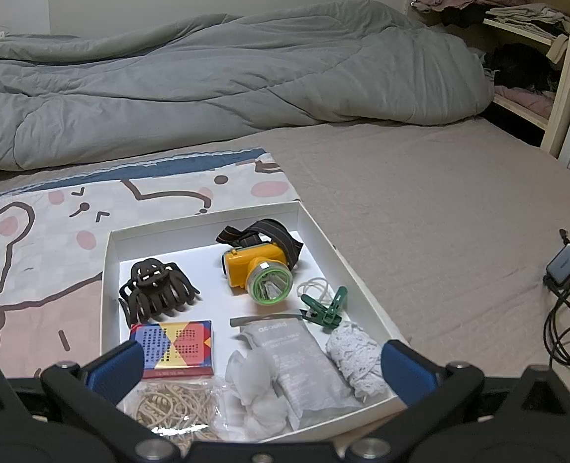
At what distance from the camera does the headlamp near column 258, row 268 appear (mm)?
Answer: 375 millimetres.
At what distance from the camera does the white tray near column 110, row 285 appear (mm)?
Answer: 387 millimetres.
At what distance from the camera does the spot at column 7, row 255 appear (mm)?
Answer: 447 millimetres.
